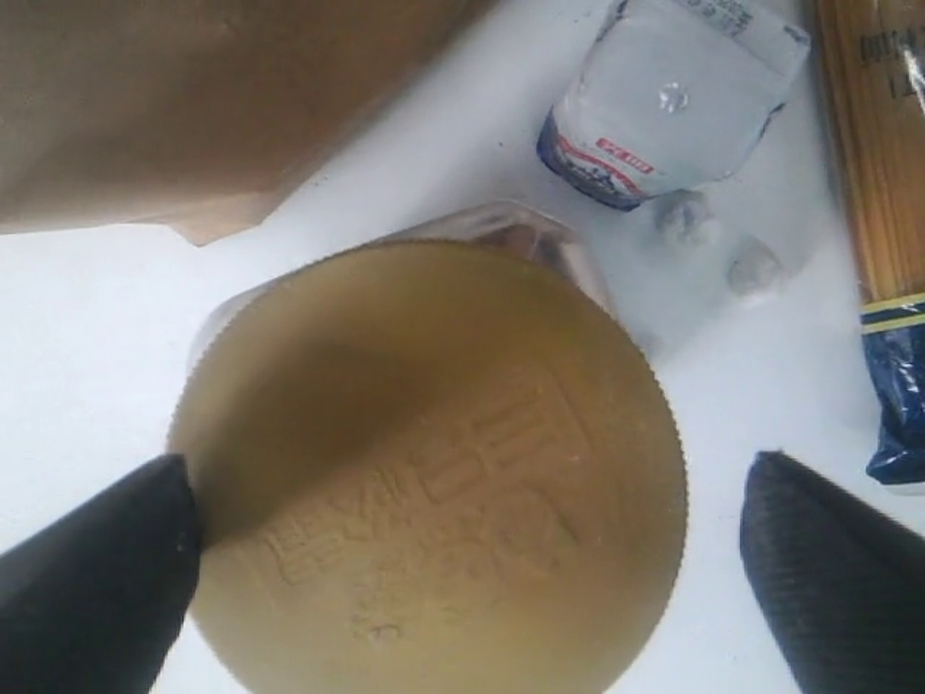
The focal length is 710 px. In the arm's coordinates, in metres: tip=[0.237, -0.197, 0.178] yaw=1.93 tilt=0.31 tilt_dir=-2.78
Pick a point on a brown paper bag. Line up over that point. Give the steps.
Brown paper bag: at (181, 114)
Where the gripper would land: (470, 504)
Offset right in the image ≈ -0.062 m
Offset up in the image ≈ 0.072 m
Image right, in the arm's axes = (cos(yaw), sin(yaw)) = (cos(1.93), sin(1.93)) = (-0.352, 0.936)
Image up, in the arm's axes = (-sin(yaw), cos(yaw)) = (-0.936, -0.352)
Move = offset right × image right + offset up × image up = -0.062 × (-0.352, 0.936) + 0.072 × (-0.936, -0.352) = (-0.046, -0.083) m
New position = tip + move = (0.237, -0.197) + (-0.046, -0.083) = (0.191, -0.280) m
Distance to move = √((-0.046)² + (-0.083)²) = 0.095 m
Lined up to begin with (within 0.02 m)? 0.095 ≥ 0.02, so no
